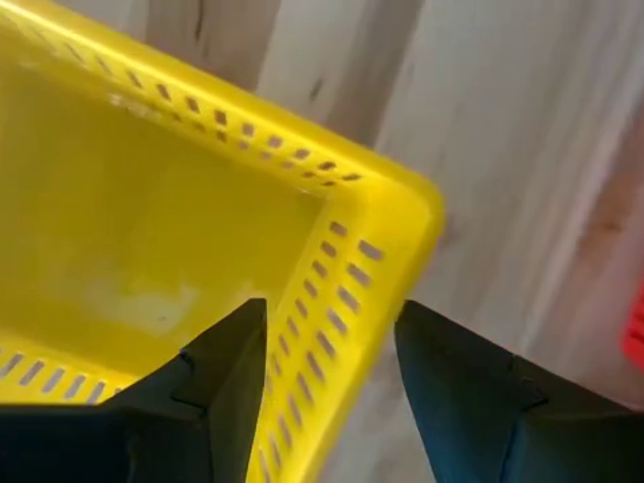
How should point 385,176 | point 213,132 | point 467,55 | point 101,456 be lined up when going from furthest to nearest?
1. point 467,55
2. point 213,132
3. point 385,176
4. point 101,456

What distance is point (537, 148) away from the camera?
16.0 centimetres

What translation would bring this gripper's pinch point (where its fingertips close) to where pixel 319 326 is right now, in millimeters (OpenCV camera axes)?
(-5, 5, 16)

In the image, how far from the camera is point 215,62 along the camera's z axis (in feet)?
0.449

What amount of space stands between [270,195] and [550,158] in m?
0.102

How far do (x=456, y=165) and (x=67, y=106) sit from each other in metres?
0.131

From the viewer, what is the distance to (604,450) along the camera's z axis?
4.7 cm

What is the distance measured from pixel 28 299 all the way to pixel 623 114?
220 mm

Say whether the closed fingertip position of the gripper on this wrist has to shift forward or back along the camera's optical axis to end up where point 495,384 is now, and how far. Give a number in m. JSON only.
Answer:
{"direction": "back", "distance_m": 0.044}

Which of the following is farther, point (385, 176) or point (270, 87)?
point (270, 87)

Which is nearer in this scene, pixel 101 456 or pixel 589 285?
pixel 101 456

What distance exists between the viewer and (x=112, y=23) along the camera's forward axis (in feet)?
0.426

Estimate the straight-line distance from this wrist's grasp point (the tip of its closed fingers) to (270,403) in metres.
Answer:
0.045

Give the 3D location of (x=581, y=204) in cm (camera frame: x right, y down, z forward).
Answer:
(9.7, -1.4, 16.7)

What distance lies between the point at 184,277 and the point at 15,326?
0.200 ft

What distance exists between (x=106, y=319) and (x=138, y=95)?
0.078 meters

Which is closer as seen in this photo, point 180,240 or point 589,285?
point 180,240

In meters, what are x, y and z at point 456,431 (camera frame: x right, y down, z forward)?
(0.023, 0.033, 0.076)

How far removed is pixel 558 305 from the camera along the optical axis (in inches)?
6.88

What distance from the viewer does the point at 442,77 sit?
14.9 cm

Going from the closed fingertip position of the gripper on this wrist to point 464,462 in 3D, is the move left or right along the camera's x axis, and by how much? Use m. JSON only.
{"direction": "right", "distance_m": 0.020}

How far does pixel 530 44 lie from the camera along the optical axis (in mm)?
151

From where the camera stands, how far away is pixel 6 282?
0.140 m

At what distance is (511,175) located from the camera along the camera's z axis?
160 millimetres

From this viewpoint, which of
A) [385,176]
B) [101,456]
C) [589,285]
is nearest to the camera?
[101,456]

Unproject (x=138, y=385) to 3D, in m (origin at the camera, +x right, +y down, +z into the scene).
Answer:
(-0.027, 0.021, 0.062)

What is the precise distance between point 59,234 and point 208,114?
76 mm
